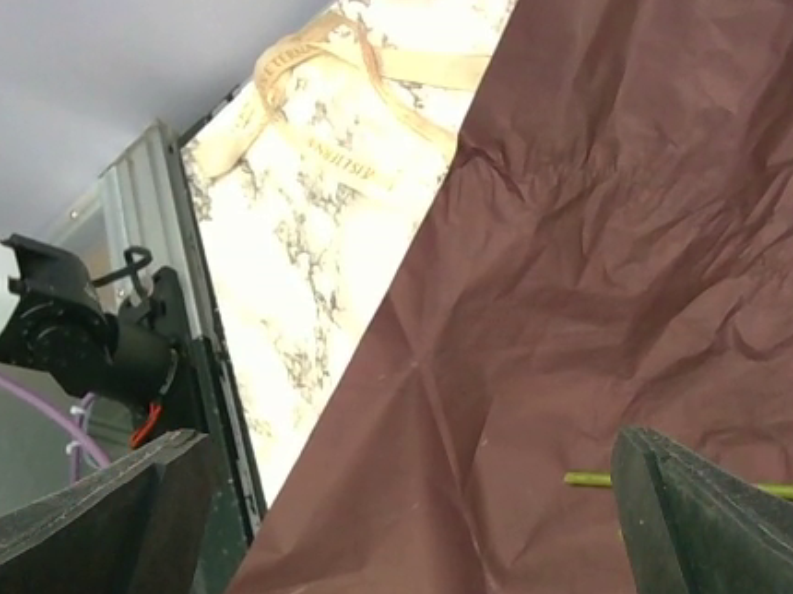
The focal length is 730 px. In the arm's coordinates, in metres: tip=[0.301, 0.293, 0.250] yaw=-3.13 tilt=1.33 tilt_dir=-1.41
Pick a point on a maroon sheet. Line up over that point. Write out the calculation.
Maroon sheet: pixel (725, 218)
Spot straight below the gripper: (684, 569)
Error right in the image: about 0.047 m
Error up in the image: about 0.171 m
Image right, in the arm's axes = (cos(yaw), sin(yaw)) = (cos(-3.13), sin(-3.13)) = (-1.000, -0.012)
Image up, in the arm's axes = (-sin(yaw), cos(yaw)) = (0.012, -1.000)
Move = error right * image right + error up * image up = 0.047 * (-1.000, -0.012) + 0.171 * (0.012, -1.000) = (-0.045, -0.172) m
New position = tip + move = (0.301, 0.293) + (-0.045, -0.172) = (0.256, 0.121) m
Length of the move = sqrt((-0.045)^2 + (-0.172)^2) = 0.178 m
Lined up before the move (within 0.02 m)? 0.178 >= 0.02, so no
